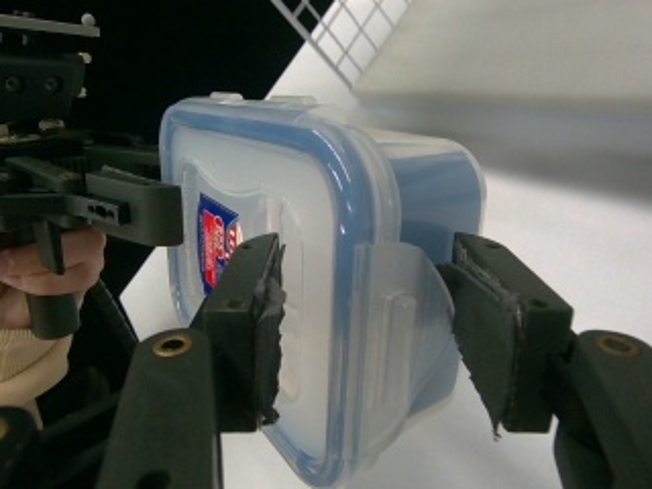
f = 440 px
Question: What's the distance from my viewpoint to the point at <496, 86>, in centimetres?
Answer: approx. 26 centimetres

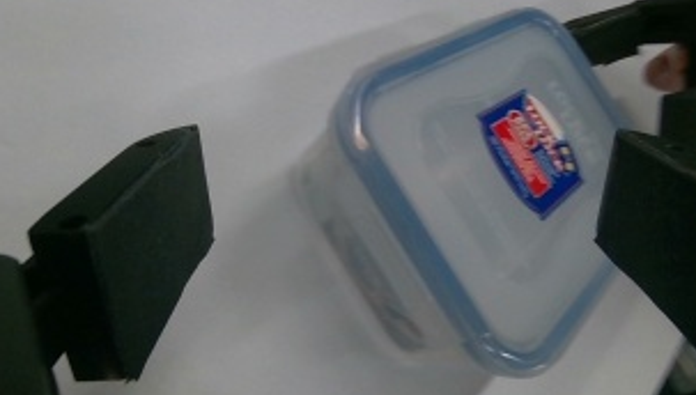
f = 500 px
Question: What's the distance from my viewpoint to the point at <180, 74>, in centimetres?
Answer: approx. 16 centimetres

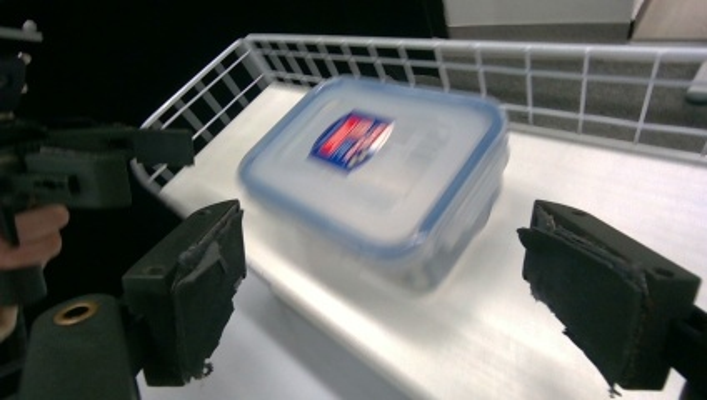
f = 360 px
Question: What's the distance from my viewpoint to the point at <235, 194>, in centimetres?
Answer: approx. 30 centimetres

